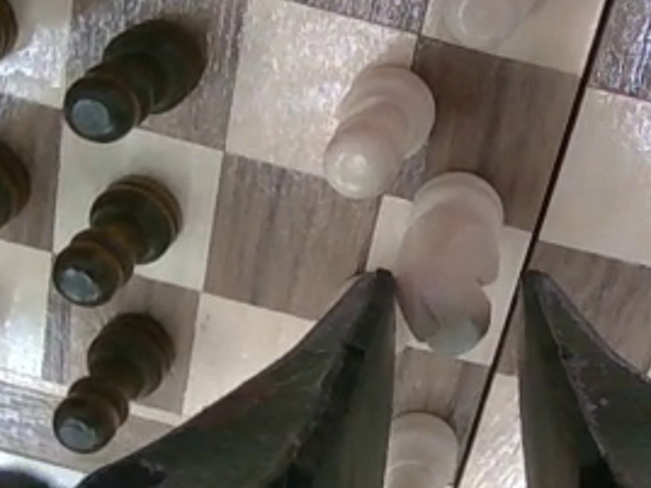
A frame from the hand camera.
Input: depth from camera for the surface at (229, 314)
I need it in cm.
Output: 19 centimetres
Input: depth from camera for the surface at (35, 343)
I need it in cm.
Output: 21 centimetres
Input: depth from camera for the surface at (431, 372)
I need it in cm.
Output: 19 centimetres
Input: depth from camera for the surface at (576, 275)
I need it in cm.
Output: 17 centimetres
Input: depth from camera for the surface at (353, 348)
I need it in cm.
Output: 11 centimetres
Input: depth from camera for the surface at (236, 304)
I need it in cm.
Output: 19 centimetres
